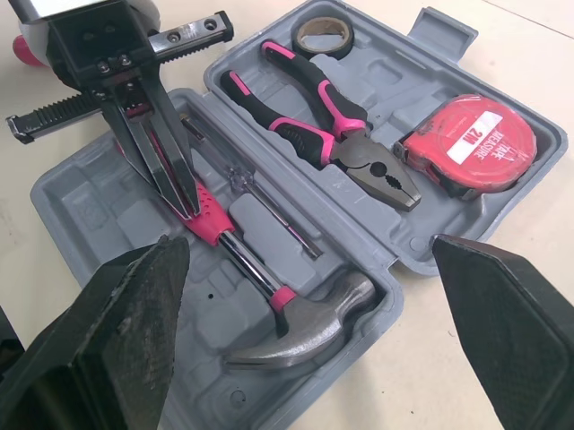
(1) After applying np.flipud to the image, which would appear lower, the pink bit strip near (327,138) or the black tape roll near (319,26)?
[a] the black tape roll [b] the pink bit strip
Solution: a
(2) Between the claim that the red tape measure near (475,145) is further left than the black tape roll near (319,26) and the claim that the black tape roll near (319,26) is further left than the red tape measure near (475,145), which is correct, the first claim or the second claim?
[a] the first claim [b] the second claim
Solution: b
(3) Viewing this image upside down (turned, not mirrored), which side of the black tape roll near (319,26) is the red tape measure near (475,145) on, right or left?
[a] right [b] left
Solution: b
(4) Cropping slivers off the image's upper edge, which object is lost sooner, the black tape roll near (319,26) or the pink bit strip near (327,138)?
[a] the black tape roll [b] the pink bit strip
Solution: a
